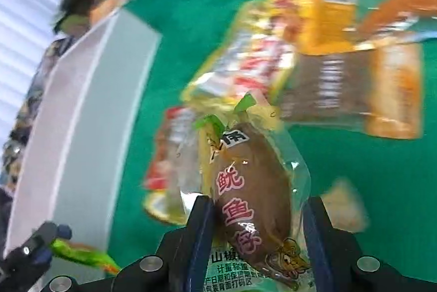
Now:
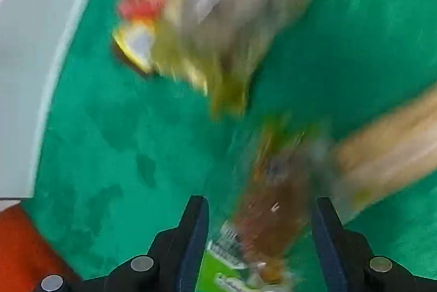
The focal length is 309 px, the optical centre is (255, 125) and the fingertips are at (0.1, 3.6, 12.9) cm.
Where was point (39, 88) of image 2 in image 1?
[100, 239]
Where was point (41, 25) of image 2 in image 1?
[94, 192]
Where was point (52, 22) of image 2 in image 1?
[101, 190]
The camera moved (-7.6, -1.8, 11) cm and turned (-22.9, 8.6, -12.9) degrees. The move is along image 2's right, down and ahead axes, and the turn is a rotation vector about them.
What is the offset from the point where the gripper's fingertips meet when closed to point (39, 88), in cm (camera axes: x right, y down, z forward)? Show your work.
In image 1: (100, 239)
Lens distortion: too large to triangulate
Depth by eye ≈ 24.6 cm
Right of the camera ≈ -21.1 cm
Down from the camera ≈ -3.6 cm
Offset = (right, down, depth) - fingertips = (-21.1, -3.6, 24.6) - (0.1, 3.6, 12.9) = (-21.2, -7.2, 11.7) cm
Between the fingers? no
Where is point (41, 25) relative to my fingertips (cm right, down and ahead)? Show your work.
In image 1: (94, 192)
Lens distortion: too large to triangulate
Depth by eye ≈ 22.8 cm
Right of the camera ≈ -20.2 cm
Down from the camera ≈ -9.4 cm
Offset = (right, down, depth) - fingertips = (-20.2, -9.4, 22.8) - (0.1, 3.6, 12.9) = (-20.3, -13.0, 9.9) cm
Between the fingers? no
